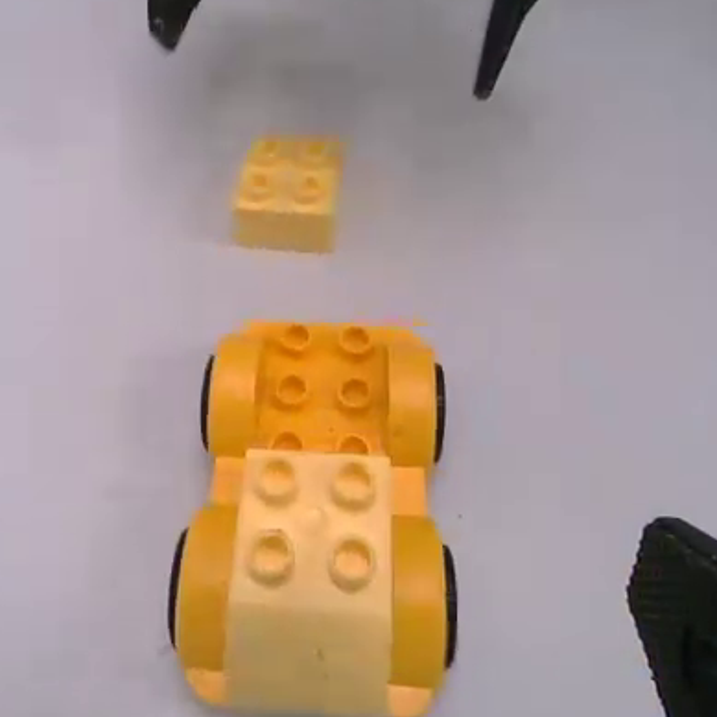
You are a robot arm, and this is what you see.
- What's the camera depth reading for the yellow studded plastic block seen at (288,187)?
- 0.240 meters
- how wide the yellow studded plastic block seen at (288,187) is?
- 0.034 meters
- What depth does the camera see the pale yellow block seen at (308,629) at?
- 0.138 meters
